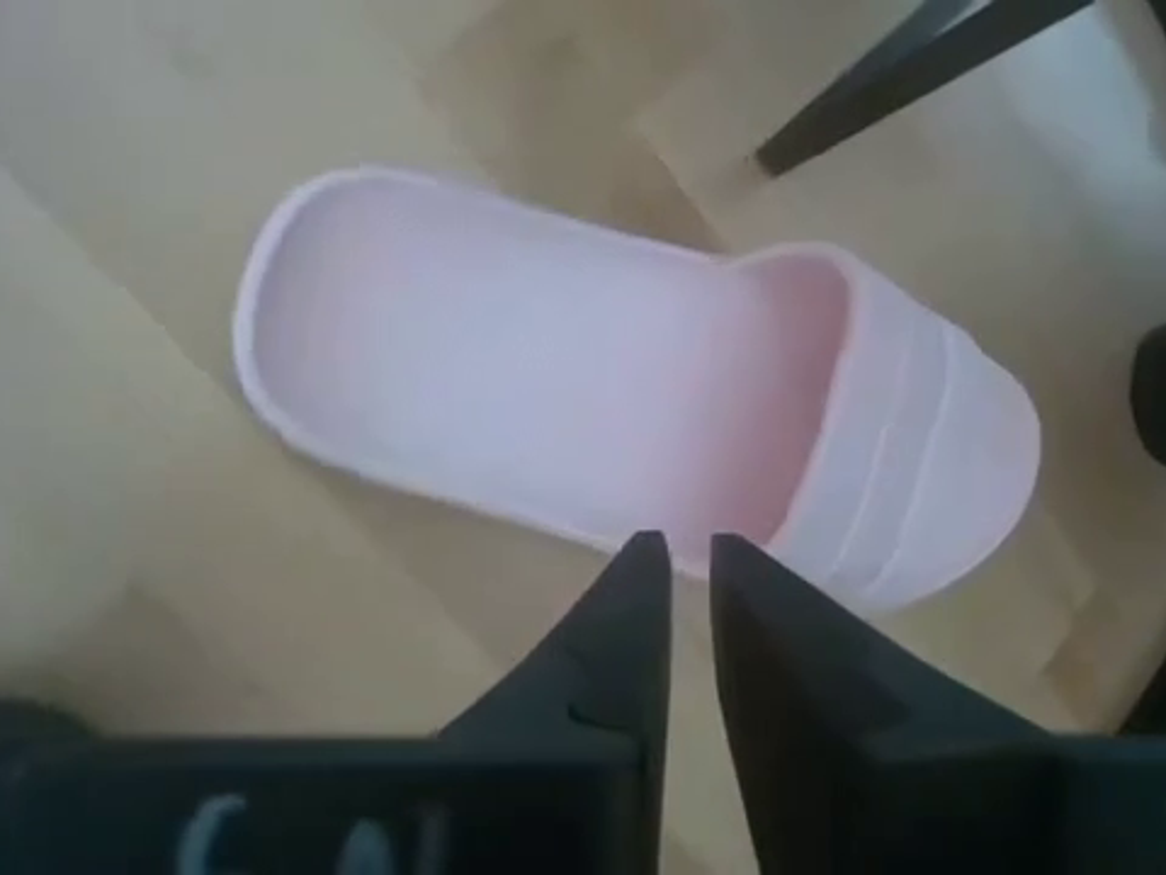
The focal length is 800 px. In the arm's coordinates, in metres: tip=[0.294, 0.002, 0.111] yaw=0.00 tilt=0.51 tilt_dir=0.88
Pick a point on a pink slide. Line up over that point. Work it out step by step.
Pink slide: at (601, 385)
Where the gripper would land: (540, 519)
Offset right in the picture ~ 0.016 m
Offset up in the picture ~ 0.035 m
Picture right, in the arm's axes = (cos(yaw), sin(yaw)) = (cos(0.00), sin(0.00)) = (1.000, 0.000)
Picture up, in the arm's axes = (-sin(yaw), cos(yaw)) = (0.000, 1.000)
Move = offset right * picture right + offset up * picture up = 0.016 * (1.000, 0.000) + 0.035 * (0.000, 1.000) = (0.016, 0.035) m
New position = tip + move = (0.294, 0.002) + (0.016, 0.035) = (0.310, 0.037) m
Length of the move = sqrt(0.016**2 + 0.035**2) = 0.038 m
Already lined up (within 0.02 m)? 0.038 >= 0.02, so no
